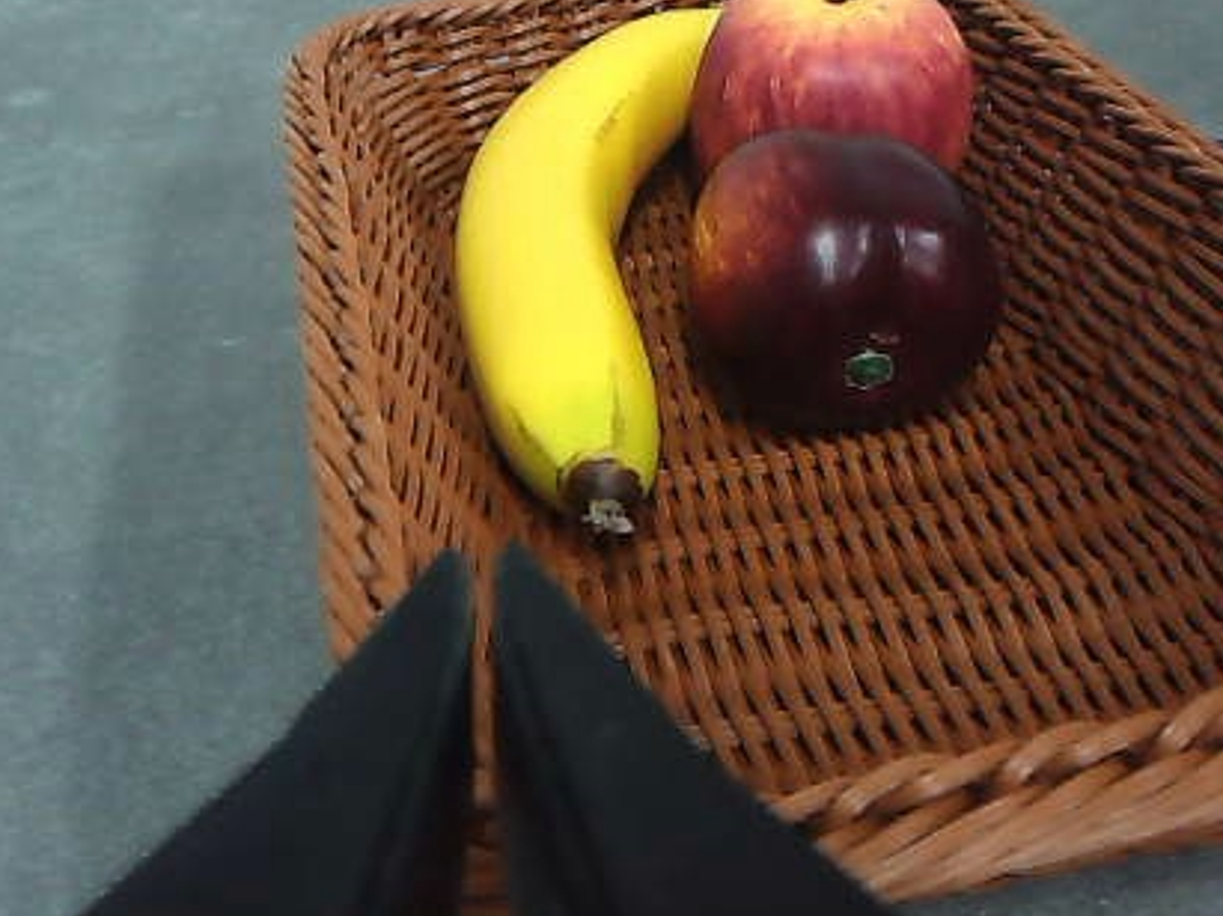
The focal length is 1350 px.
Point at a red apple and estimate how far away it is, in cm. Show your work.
Pixel: (834, 60)
Edges: (700, 69), (970, 65)
Span in pixels = sqrt((970 - 700)^2 + (69 - 65)^2) = 270 px
True span: about 6.4 cm
Depth = focal length * true span / span in pixels = 1350 * 6.4 / 270 = 32.0 cm
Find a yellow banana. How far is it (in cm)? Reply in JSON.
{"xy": [554, 263], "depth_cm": 29.2}
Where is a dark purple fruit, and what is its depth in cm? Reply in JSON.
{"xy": [840, 275], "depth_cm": 27.1}
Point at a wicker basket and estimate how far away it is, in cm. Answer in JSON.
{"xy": [1179, 441], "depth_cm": 27.2}
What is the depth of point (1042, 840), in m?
0.165
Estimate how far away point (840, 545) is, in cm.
27.3
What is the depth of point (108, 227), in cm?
42.5
